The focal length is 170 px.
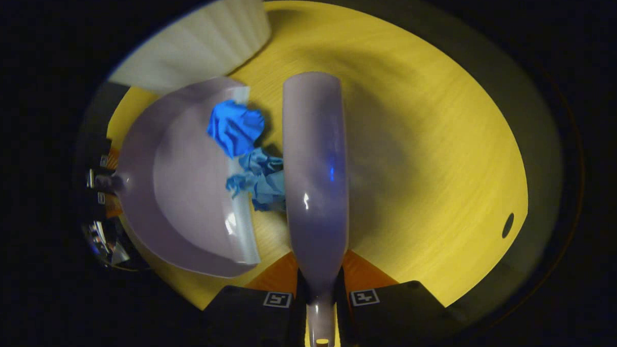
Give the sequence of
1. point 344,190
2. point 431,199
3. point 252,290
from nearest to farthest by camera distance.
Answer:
point 252,290 → point 344,190 → point 431,199

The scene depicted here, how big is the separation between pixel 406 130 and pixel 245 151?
157 millimetres

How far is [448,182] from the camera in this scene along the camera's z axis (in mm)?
129

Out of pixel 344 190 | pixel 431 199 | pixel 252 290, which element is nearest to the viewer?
pixel 252 290

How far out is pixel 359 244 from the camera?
14.1 centimetres

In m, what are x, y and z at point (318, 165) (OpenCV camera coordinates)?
(0.005, -0.005, 0.085)

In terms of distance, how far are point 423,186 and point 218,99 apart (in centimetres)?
25.9

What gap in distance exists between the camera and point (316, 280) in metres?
0.084

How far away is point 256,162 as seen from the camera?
5.53 inches

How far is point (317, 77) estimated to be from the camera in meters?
0.088

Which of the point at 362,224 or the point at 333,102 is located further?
the point at 362,224

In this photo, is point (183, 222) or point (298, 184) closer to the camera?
point (298, 184)

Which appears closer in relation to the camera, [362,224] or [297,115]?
[297,115]

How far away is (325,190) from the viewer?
0.085 metres

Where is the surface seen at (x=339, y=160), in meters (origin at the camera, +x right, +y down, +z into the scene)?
(0.017, -0.008, 0.088)

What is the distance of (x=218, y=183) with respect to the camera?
160 mm

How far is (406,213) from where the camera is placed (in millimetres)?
136

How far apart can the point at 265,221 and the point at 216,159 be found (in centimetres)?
9.4

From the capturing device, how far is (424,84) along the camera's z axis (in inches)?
5.16

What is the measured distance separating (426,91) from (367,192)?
15.8cm

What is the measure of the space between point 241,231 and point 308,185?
11.7 centimetres

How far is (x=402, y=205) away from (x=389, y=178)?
3.4cm

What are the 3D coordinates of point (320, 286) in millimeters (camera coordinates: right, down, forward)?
(7, 84, 83)
